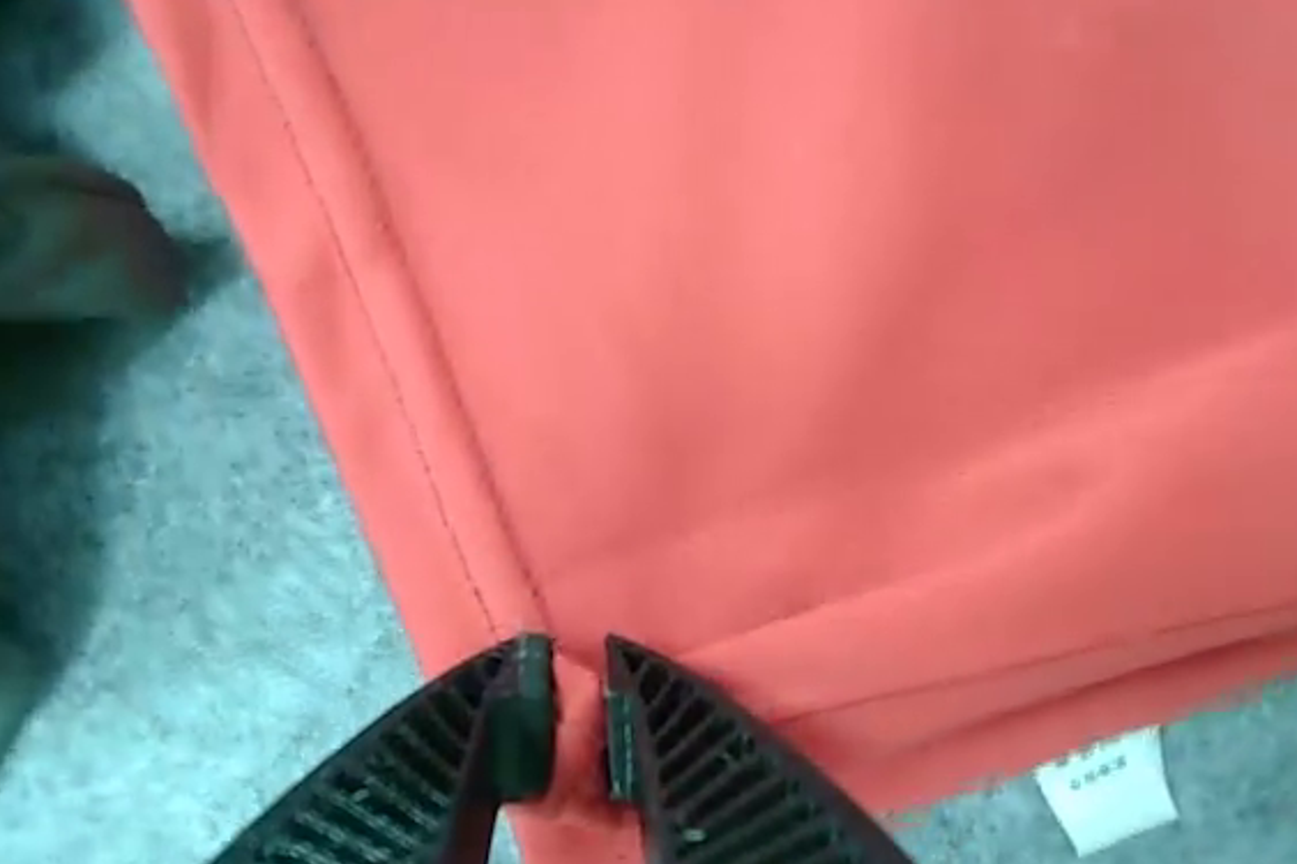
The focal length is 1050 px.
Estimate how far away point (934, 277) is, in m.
0.120
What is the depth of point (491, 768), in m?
0.108
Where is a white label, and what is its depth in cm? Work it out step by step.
Position in the image: (1109, 779)
Edges: (1053, 815), (1164, 770)
Size in the image = √((1164 - 1053)² + (815 - 770)²) = 120 px
Physical size ≈ 1.6 cm
Distance = focal length · physical size / size in the image = 1050 · 1.6 / 120 = 14.0 cm
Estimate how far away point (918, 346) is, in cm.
12.1
